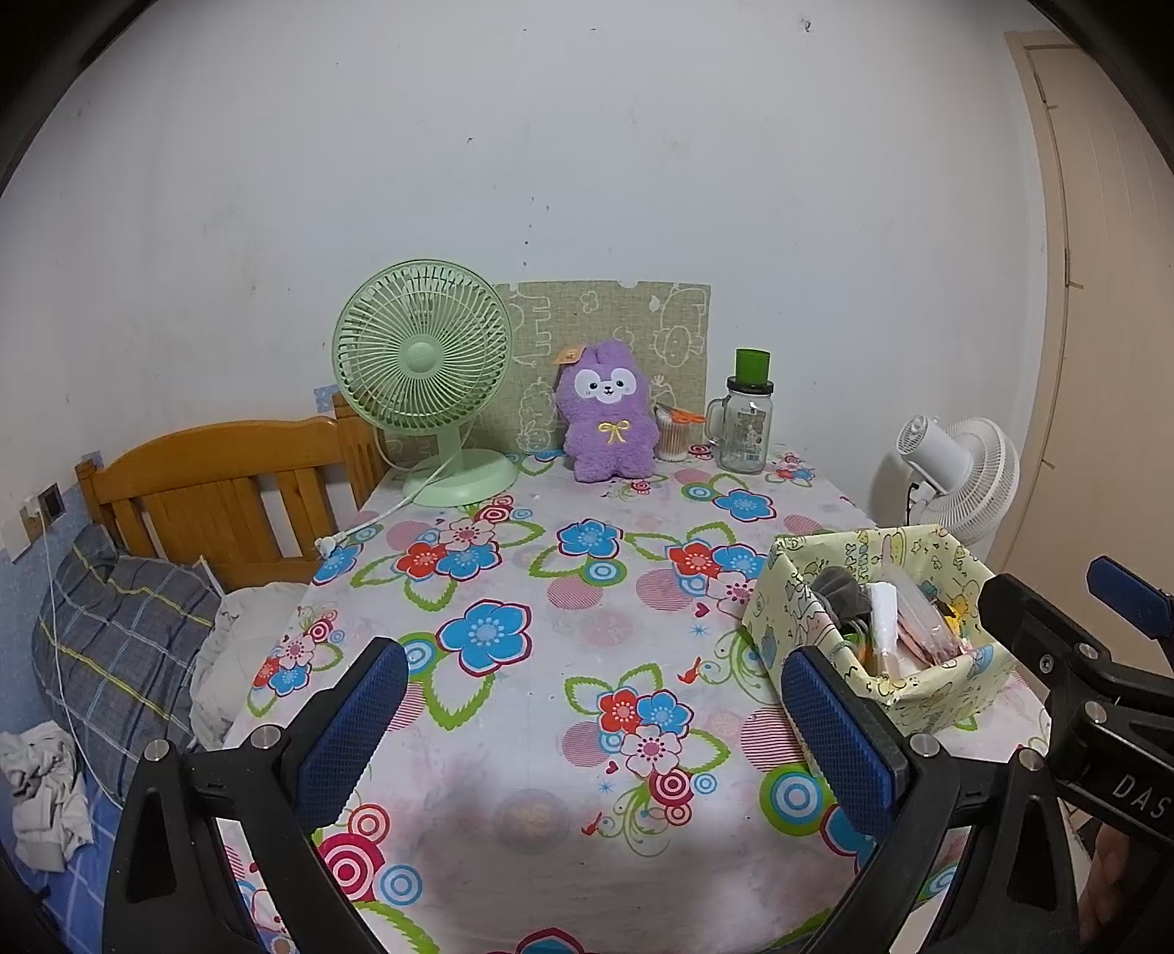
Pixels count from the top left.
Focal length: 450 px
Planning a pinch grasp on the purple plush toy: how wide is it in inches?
4.8
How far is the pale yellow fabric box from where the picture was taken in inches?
11.5
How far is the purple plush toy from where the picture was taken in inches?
24.8
